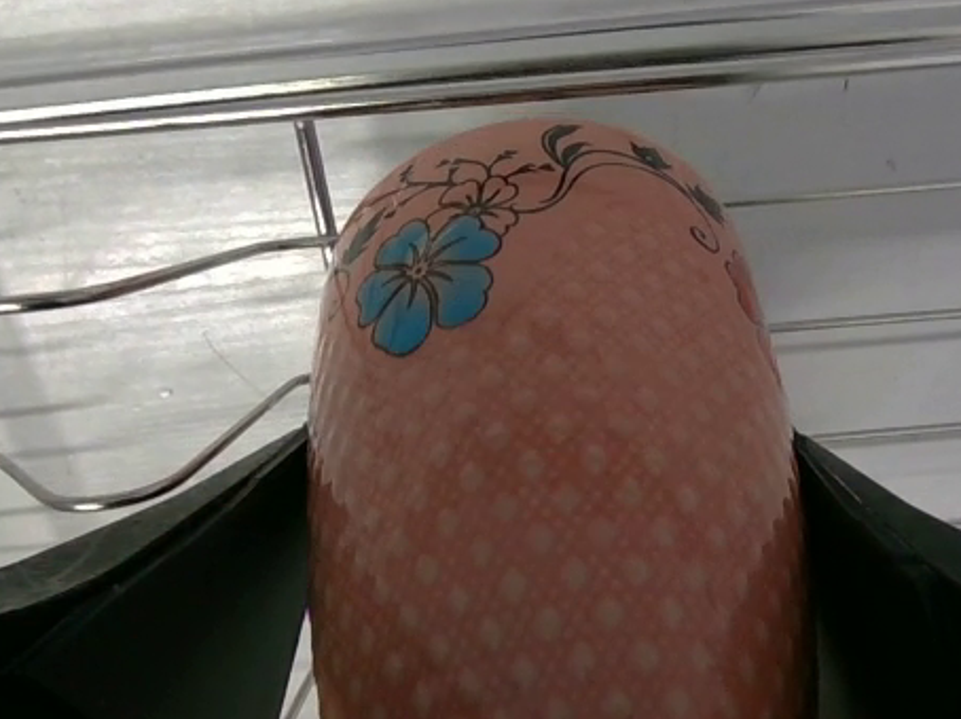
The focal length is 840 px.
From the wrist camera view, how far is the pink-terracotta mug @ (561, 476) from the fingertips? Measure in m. Roughly 0.059 m.
